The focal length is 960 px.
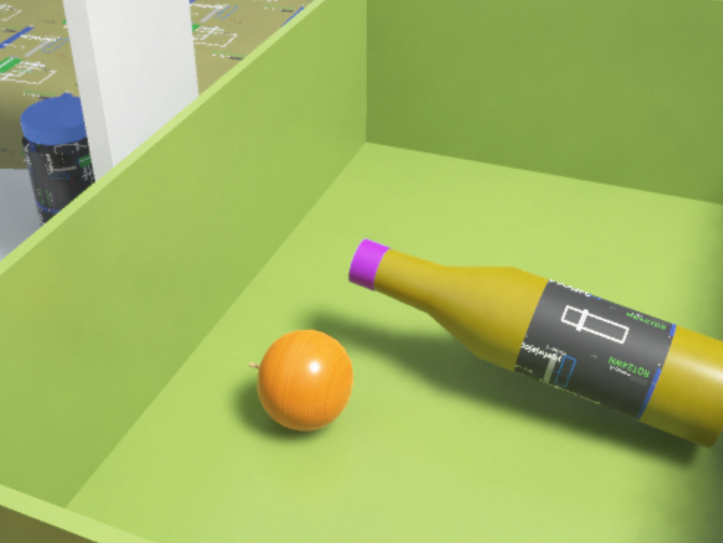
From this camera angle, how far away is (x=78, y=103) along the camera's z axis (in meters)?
0.723

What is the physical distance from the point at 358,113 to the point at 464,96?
3.74 inches

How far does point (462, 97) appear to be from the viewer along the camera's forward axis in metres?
0.843

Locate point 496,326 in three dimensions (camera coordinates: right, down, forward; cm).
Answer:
(7.8, 3.2, 57.2)

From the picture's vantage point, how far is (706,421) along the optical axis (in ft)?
1.793

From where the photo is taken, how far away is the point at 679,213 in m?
0.802

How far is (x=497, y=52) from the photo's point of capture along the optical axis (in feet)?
2.655

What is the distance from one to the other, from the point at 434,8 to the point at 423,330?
291 mm

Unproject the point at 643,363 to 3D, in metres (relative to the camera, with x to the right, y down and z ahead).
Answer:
(0.156, 0.051, 0.552)

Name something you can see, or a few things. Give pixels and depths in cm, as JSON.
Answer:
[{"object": "bottle", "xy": [569, 339], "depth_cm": 56.1}]

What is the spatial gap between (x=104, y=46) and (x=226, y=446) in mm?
249

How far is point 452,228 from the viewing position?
30.87 inches

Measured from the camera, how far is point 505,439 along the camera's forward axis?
0.593 m

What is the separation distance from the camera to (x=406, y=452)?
22.95 inches
